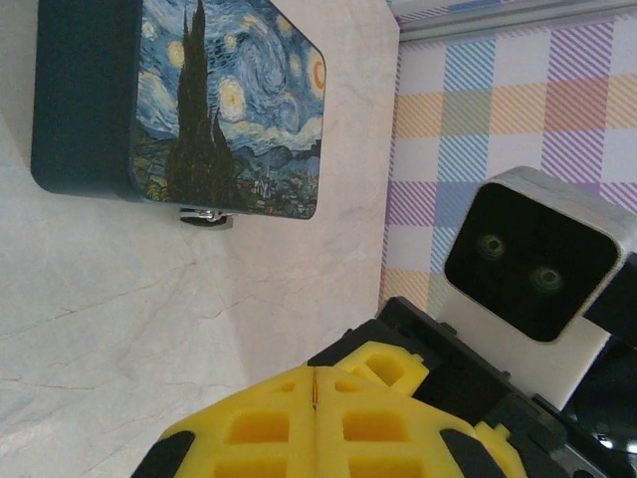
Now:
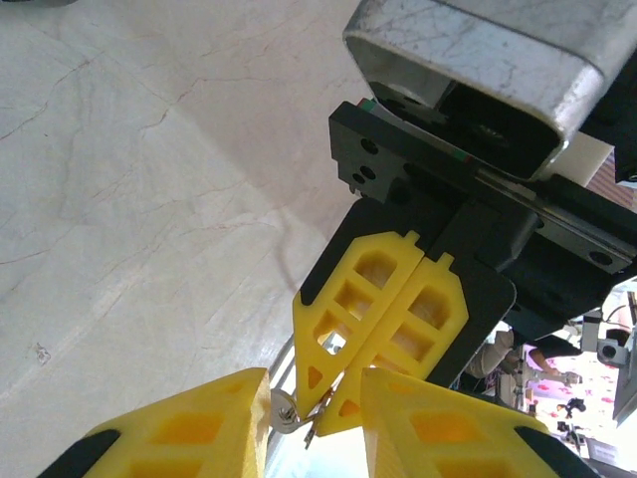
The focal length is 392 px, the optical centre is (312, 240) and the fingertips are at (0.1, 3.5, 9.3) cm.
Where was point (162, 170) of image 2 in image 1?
[197, 354]
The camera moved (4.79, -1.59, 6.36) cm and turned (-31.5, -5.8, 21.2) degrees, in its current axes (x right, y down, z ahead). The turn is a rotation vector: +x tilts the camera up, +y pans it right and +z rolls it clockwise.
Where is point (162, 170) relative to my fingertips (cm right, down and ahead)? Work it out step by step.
In image 1: (197, 354)
Lens distortion: small
Without the rotation = (197, 354) rotated by (31.5, 5.8, -21.2) degrees = (249, 163)
Shift in x = 249 - 162 = 87 px
Pixels from centre = 249 - 312 = -63 px
Depth = (focal length * move right - pixels from centre * move ahead) / shift = (392 * 4.79 - (-63) * 6.36) / 87 = (1877.68 - (-400.68)) / 87 = 2278.36 / 87 = 26.2 cm
Right of the camera = (x - centre x) * depth / focal length = (162 - 312) * 26.2 / 392 = -10.0 cm
Down from the camera = (y - centre y) * depth / focal length = (170 - 240) * 26.2 / 392 = -4.7 cm
Offset = (right, down, depth) - fingertips = (-10.0, -4.7, 26.2) - (0.1, 3.5, 9.3) = (-10.1, -8.2, 16.9) cm
Between the fingers? no
